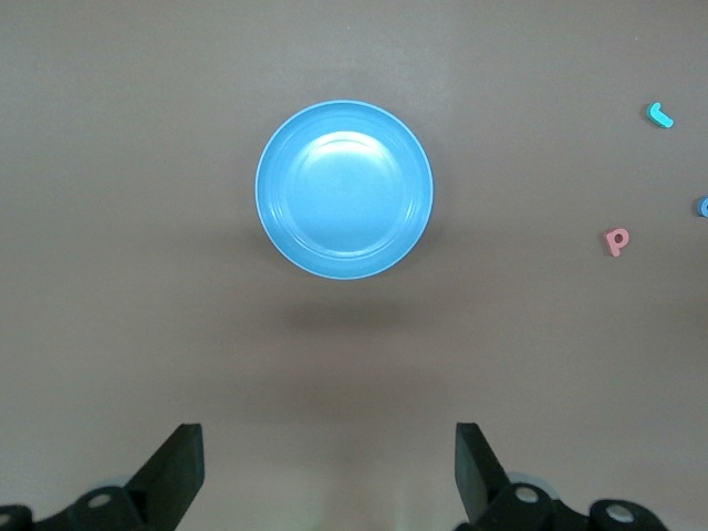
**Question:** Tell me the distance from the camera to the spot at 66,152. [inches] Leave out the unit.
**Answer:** 19

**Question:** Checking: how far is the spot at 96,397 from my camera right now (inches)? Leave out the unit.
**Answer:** 22

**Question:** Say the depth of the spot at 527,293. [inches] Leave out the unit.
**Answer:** 21

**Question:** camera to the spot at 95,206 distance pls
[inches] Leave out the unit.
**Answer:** 20

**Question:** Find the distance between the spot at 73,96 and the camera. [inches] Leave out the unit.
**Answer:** 18

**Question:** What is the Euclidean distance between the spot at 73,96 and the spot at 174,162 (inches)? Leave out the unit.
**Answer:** 5

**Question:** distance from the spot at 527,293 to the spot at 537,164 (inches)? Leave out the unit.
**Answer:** 6

